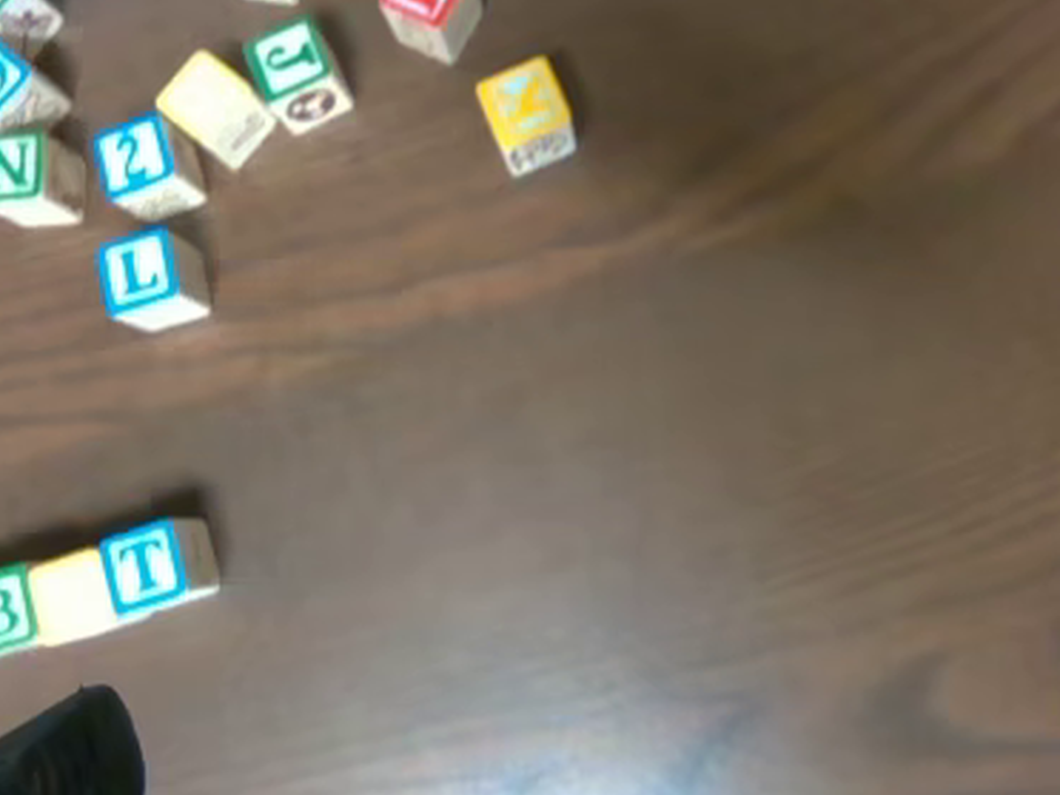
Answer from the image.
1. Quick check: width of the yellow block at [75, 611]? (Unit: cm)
2.9 cm
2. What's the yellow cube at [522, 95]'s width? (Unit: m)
0.030 m
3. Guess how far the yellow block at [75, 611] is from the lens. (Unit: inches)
13.8 in
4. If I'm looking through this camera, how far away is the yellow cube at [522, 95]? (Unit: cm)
36.2 cm
